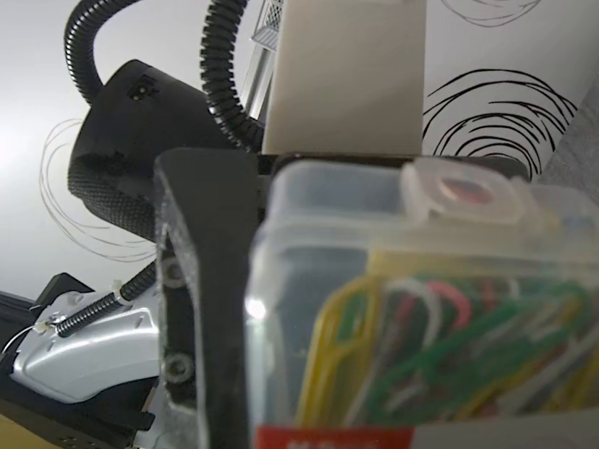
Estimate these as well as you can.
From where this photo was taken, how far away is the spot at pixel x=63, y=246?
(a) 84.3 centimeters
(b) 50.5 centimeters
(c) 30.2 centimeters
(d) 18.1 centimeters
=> (a)
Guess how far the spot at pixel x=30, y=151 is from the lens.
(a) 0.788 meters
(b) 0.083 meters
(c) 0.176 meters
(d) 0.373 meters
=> (a)
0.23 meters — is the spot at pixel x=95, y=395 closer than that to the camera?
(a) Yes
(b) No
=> (b)
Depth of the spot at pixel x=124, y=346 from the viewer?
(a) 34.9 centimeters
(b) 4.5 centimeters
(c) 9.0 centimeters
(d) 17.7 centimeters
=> (a)
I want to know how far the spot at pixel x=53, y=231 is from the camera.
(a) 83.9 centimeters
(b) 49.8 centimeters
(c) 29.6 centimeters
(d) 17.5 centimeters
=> (a)
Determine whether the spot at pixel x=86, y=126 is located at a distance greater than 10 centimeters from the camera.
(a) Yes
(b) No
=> (a)
